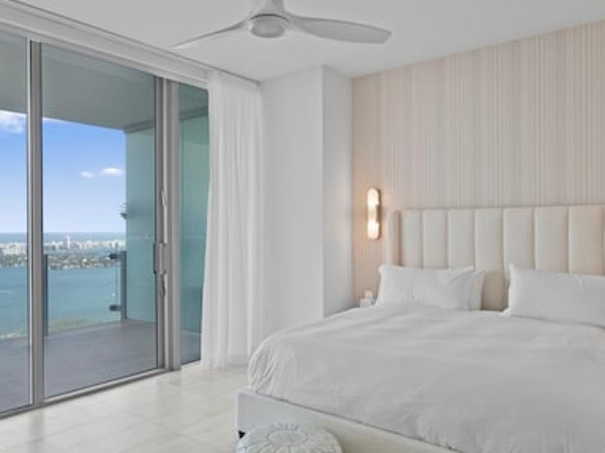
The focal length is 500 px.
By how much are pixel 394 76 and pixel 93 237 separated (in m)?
3.05

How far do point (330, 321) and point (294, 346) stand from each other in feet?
1.94

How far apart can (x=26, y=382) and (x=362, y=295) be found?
2975mm

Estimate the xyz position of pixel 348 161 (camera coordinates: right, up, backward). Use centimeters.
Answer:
(45, 64, -496)

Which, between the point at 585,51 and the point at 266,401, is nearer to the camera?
the point at 266,401

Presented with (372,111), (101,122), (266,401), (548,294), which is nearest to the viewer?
(266,401)

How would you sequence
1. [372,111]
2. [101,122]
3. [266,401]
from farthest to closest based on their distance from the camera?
[372,111], [101,122], [266,401]

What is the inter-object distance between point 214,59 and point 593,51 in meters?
2.98

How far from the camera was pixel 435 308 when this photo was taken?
151 inches

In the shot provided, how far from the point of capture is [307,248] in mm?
4704

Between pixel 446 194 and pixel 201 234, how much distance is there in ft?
7.54

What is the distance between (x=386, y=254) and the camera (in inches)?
186

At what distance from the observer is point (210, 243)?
14.9 feet

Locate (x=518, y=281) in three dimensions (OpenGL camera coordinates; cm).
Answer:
(156, -40, -362)

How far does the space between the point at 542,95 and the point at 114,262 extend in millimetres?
3707

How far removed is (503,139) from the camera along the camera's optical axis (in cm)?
411

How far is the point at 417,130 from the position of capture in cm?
459

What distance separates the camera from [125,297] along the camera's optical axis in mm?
4305

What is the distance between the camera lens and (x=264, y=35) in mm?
2548

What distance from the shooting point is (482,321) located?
3.30 meters

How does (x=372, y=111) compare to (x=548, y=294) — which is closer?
(x=548, y=294)

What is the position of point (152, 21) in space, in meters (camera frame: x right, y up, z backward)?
(-1.06, 1.45, -3.51)
